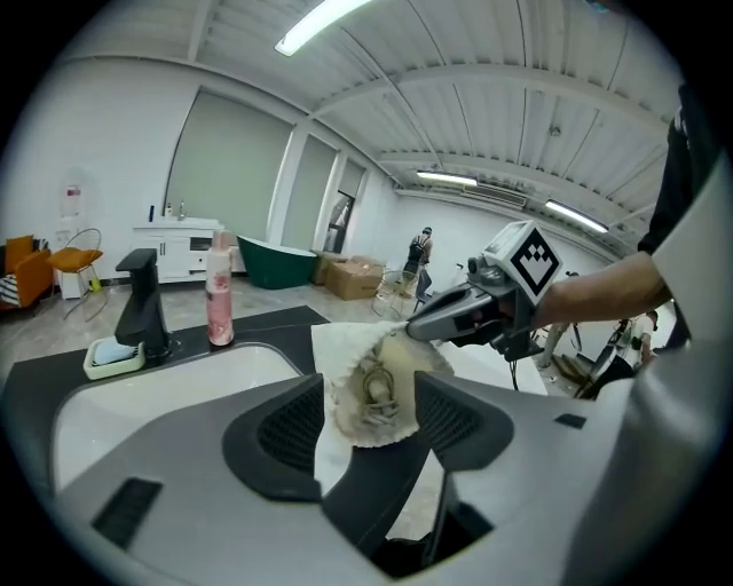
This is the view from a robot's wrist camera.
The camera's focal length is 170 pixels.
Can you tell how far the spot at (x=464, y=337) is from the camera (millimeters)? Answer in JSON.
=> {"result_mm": 220}
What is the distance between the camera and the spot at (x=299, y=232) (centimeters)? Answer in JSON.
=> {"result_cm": 288.9}
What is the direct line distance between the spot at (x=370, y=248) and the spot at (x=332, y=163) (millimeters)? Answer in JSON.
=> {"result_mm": 2249}
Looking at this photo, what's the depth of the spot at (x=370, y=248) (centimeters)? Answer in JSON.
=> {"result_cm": 444.4}
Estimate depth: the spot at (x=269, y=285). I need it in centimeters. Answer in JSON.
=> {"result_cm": 218.2}
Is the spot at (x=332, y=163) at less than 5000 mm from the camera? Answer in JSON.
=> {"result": true}
